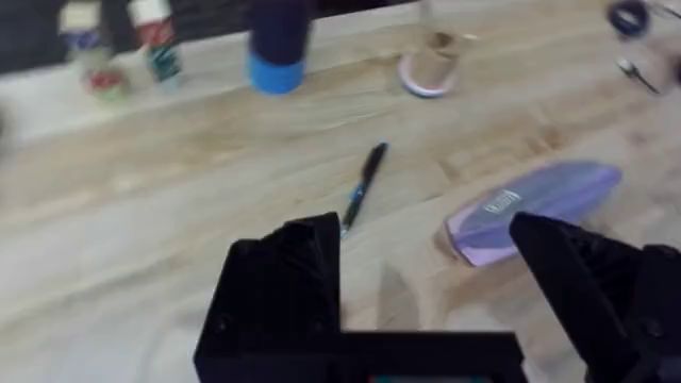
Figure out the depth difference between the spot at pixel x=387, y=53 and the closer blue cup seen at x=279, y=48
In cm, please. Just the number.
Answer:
13.6
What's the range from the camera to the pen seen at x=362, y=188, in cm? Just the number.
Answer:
49.1
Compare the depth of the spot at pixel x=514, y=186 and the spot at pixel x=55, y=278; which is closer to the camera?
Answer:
spot at pixel x=55, y=278
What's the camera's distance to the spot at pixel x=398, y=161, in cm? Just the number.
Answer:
52.1
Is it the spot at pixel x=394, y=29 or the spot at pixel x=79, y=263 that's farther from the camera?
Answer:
spot at pixel x=394, y=29
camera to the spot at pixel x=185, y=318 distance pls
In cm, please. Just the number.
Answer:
40.9
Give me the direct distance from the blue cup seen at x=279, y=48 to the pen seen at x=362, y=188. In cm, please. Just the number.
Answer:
19.4
